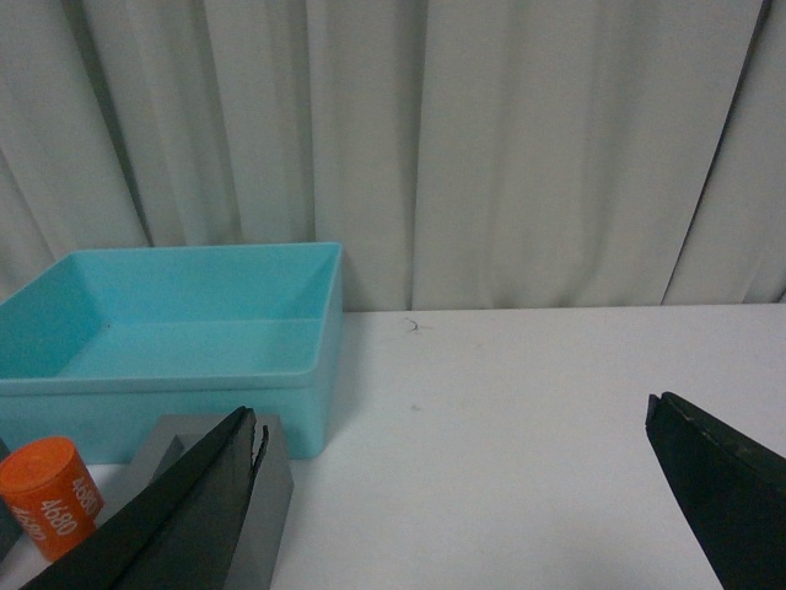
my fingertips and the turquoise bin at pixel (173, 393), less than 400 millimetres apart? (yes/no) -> yes
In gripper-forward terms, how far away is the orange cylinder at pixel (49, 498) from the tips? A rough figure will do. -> roughly 132 millimetres
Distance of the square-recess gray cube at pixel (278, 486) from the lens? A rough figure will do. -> roughly 353 millimetres
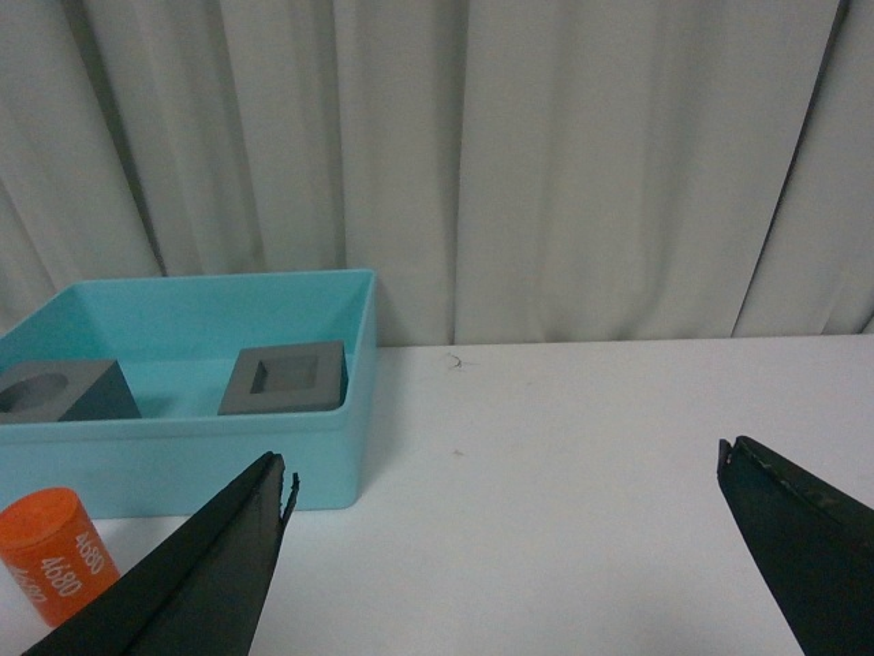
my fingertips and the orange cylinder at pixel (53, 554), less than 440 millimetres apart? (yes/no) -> yes
